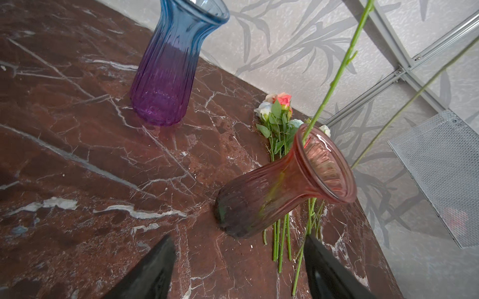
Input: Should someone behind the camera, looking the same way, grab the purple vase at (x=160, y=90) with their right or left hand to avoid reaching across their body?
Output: left
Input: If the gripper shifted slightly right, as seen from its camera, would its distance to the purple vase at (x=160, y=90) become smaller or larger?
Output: larger
